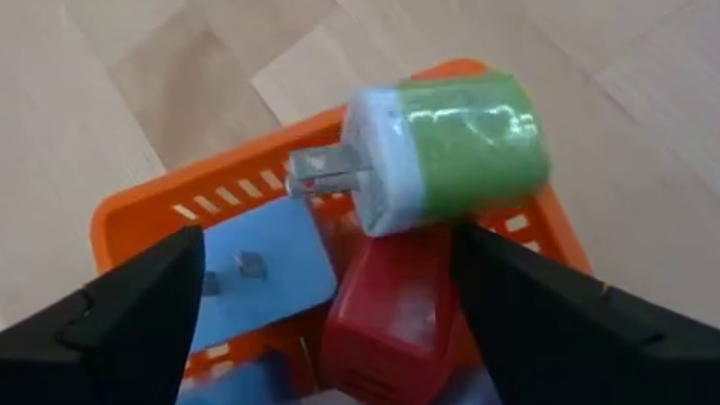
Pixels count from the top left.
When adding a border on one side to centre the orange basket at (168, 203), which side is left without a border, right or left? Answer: right
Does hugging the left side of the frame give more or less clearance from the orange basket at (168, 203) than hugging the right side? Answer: less
